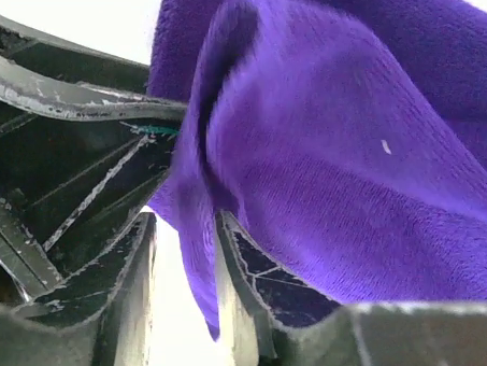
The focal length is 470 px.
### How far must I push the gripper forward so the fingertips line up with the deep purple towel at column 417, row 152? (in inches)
about 0.7 inches

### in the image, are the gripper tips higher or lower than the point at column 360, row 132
lower

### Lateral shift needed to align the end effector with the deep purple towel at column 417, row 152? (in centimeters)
right 7.5 centimeters

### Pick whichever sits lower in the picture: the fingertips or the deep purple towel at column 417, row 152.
the fingertips

